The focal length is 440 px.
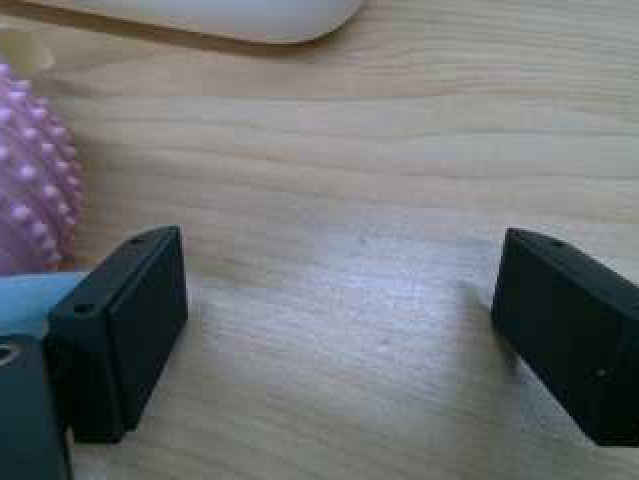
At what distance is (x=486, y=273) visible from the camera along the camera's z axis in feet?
0.356

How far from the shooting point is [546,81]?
0.141 m

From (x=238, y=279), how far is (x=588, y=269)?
0.072 m

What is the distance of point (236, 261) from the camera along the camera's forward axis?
10.8cm

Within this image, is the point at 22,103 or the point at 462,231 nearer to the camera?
the point at 22,103

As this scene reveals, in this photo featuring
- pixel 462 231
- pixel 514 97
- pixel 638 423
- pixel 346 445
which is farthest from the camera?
pixel 514 97

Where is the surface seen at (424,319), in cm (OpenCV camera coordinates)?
(2.4, 1.8, 10.2)

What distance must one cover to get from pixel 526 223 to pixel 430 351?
0.147 feet

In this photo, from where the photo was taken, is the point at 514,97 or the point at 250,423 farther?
the point at 514,97

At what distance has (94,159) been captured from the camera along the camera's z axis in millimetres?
122

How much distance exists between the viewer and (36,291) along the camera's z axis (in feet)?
0.199

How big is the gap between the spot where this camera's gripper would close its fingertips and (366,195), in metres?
0.021

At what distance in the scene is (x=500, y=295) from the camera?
93mm

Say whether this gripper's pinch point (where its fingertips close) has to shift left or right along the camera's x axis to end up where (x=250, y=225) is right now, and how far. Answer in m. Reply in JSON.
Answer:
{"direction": "left", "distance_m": 0.023}

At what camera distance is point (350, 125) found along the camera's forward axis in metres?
0.130

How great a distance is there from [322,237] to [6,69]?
74mm

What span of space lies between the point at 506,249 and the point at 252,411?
0.203 ft

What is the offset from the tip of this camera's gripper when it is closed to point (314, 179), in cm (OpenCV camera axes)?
(-0.6, -2.3, 0.8)

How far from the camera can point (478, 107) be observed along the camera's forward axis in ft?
0.443

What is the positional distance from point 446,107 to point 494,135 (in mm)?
17

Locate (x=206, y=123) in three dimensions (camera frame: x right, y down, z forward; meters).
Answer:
(-0.034, -0.035, 0.129)

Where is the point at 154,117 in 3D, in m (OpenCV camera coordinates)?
(-0.050, -0.037, 0.130)

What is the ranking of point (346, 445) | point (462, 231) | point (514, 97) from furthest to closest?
point (514, 97)
point (462, 231)
point (346, 445)

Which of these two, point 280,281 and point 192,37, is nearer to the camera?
point 280,281

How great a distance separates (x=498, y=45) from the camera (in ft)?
0.488

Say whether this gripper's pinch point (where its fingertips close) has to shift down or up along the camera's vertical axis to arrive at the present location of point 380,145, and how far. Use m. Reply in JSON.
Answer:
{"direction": "up", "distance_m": 0.034}

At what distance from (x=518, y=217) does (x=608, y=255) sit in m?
0.023
